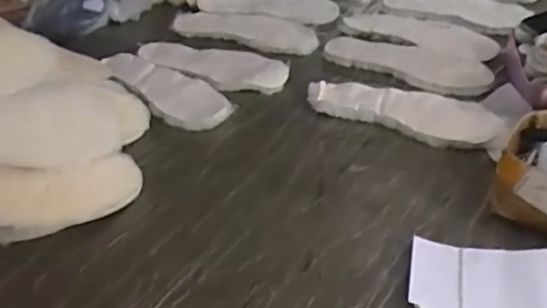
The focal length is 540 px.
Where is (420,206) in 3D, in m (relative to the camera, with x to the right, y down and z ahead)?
(0.175, 0.062, 0.645)

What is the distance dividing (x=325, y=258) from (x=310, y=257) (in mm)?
16

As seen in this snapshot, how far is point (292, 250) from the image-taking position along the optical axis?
0.603 metres

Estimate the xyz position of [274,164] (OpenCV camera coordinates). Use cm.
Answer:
(0.2, 1.4, 72.1)

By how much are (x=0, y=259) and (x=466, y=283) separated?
504mm

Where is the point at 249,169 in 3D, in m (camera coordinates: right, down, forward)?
(-0.031, 0.020, 0.712)

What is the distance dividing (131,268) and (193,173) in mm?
159

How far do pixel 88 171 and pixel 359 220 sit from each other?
320 mm

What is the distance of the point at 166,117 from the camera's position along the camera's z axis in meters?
0.777

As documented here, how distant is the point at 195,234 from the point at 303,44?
17.27 inches

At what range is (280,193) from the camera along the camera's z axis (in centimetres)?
67.8

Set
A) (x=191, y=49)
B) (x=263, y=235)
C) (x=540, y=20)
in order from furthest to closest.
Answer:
(x=191, y=49), (x=540, y=20), (x=263, y=235)

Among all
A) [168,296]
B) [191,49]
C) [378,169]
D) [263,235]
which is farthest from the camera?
[191,49]

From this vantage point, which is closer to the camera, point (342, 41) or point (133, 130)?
point (133, 130)

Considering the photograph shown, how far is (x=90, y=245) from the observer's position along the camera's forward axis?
619 millimetres

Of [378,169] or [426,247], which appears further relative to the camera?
[378,169]

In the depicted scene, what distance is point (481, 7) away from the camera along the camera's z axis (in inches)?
40.22

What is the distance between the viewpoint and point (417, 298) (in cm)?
53.9

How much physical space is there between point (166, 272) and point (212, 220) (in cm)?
8.7

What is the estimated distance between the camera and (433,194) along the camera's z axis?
0.660 meters

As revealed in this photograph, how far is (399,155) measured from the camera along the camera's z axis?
0.729 m

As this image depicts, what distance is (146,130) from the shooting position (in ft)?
2.583

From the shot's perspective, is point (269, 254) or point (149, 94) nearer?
point (269, 254)
